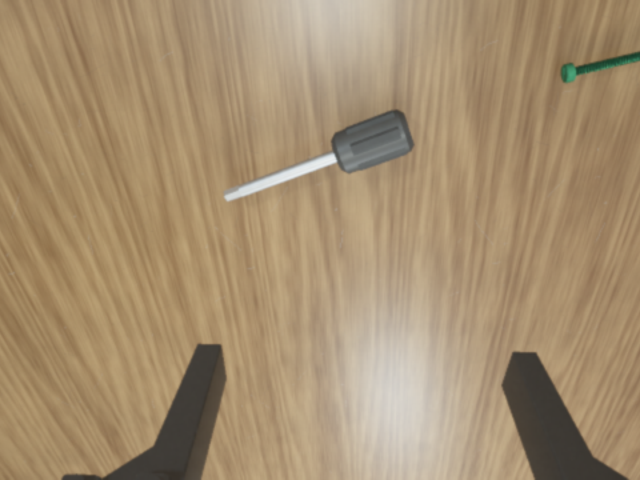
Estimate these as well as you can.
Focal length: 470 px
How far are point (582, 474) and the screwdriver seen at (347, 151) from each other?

180 millimetres

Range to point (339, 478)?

461 millimetres

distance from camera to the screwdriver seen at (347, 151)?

245 millimetres

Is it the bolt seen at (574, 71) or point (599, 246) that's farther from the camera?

point (599, 246)

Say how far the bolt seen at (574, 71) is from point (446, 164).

78 millimetres

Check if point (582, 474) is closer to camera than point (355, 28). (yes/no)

yes

